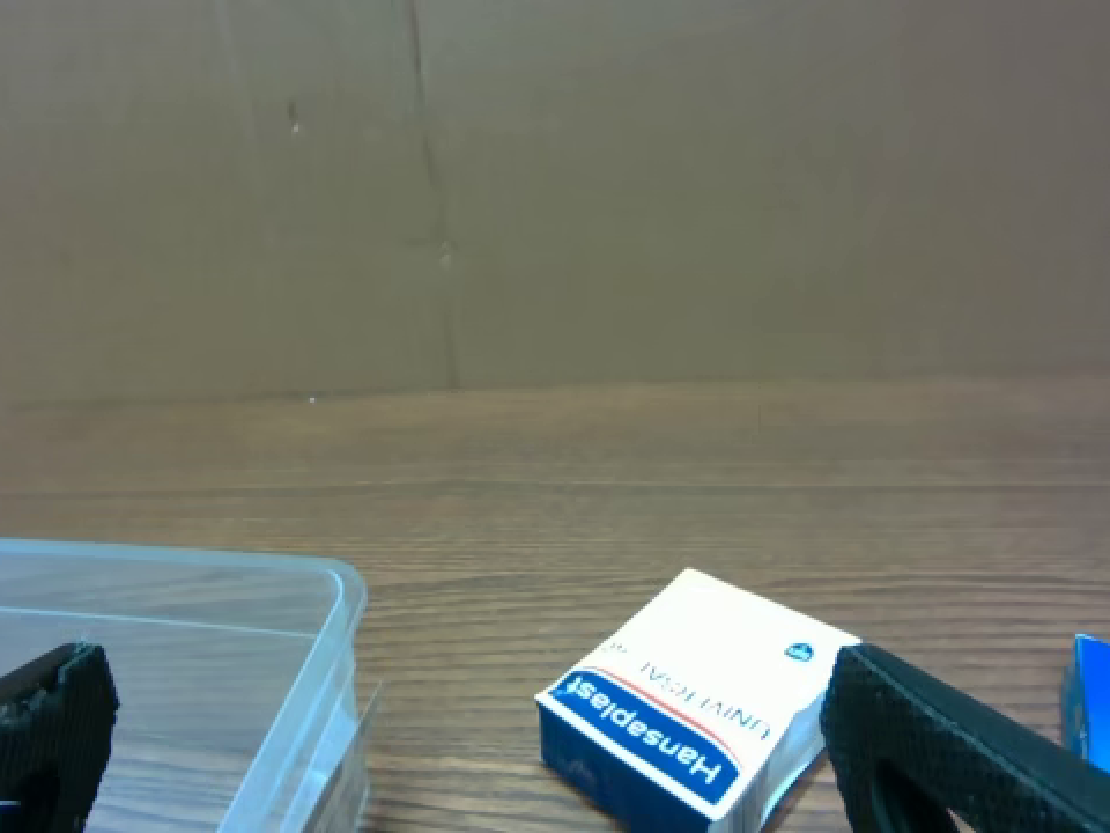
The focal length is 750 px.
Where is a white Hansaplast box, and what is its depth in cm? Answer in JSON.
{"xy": [683, 739], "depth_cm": 26.2}
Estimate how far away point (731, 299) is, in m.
0.579
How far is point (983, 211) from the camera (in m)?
0.526
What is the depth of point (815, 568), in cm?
39.3
